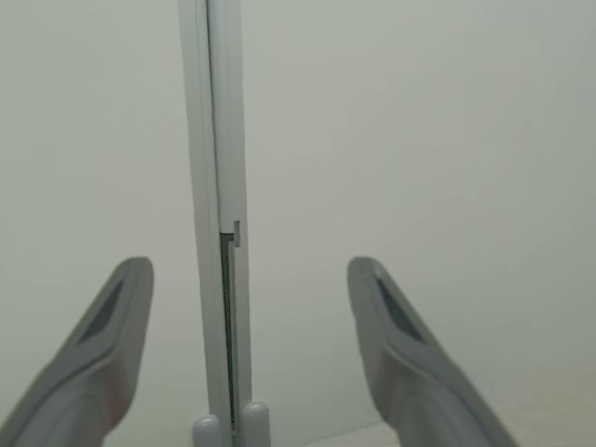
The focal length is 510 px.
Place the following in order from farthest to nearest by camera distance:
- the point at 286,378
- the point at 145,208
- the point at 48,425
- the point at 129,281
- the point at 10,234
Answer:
the point at 286,378 > the point at 145,208 > the point at 10,234 > the point at 129,281 > the point at 48,425

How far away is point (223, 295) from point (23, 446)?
23.47 inches

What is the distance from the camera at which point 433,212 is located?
2.454ft

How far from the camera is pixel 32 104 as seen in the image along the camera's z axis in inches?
19.93

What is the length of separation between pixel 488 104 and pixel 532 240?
242 millimetres

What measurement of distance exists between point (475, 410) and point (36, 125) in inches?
21.44

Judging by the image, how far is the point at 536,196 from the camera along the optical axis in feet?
2.70

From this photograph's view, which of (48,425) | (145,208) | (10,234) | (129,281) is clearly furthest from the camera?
(145,208)

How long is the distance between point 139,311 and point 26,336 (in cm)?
54.3

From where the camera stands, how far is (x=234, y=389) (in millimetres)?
687

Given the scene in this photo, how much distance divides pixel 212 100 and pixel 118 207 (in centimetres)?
16.5

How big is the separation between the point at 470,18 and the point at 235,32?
33.3cm

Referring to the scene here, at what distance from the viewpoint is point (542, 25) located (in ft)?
2.48

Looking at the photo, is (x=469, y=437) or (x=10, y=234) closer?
(x=469, y=437)

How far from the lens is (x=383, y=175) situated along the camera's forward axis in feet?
2.30

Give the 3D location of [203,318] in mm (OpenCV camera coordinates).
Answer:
(-119, 121, 633)

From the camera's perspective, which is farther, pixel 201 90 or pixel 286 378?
pixel 286 378

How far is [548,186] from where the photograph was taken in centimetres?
82.9

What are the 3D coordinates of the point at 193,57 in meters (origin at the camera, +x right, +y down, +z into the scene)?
(-0.116, -0.185, 0.568)

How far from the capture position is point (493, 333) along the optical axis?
2.787 feet

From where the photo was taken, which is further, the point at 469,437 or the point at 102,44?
the point at 102,44

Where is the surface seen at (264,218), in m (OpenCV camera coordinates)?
(-0.042, -0.005, 0.643)

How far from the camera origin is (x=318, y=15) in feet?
2.03
